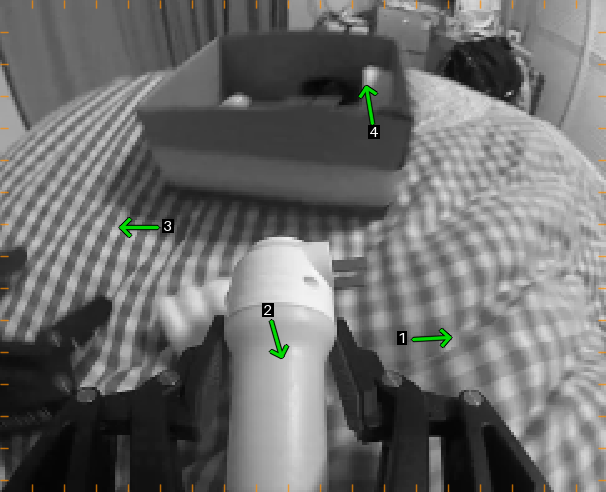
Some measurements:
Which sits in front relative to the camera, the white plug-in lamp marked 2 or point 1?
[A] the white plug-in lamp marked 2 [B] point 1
A
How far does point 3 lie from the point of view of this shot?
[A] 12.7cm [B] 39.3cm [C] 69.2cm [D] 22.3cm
D
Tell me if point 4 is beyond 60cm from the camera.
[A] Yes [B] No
B
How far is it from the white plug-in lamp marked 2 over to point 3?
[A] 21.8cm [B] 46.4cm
A
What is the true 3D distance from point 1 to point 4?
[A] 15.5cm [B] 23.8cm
B
